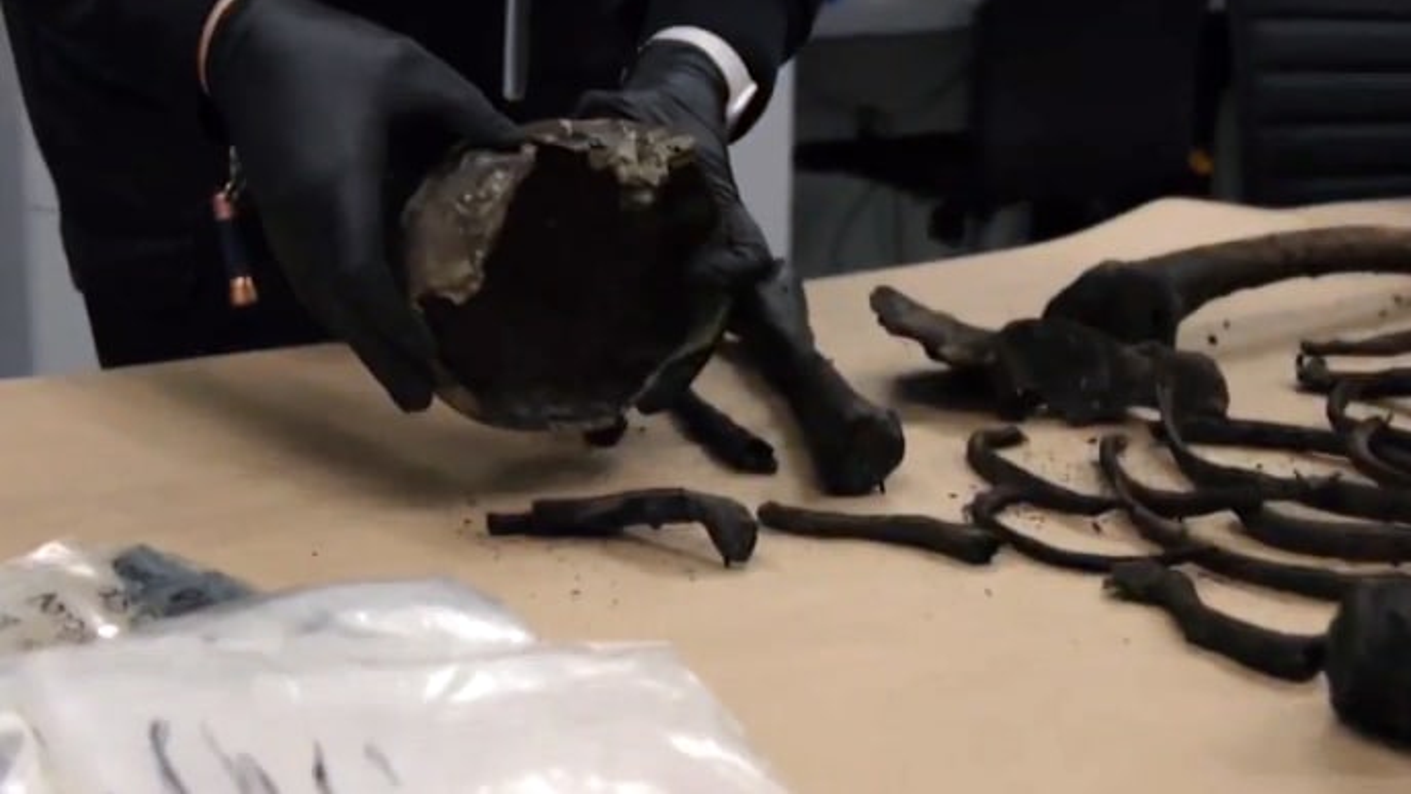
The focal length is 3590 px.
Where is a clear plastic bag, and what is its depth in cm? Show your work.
Location: (355, 620)
Edge pixels: (138, 632), (523, 624)
Span in the image = √((523 - 138)² + (632 - 624)²) = 385 px
True span ≈ 17.6 cm
Distance from the camera = focal length × true span / span in the image = 3590 × 17.6 / 385 = 164.1 cm
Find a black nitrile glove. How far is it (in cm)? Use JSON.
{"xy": [341, 161], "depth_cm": 197.3}
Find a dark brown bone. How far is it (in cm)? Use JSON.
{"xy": [1278, 261], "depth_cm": 235.0}
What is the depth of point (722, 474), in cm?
205.7
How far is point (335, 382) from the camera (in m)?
2.20
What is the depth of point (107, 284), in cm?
241.2
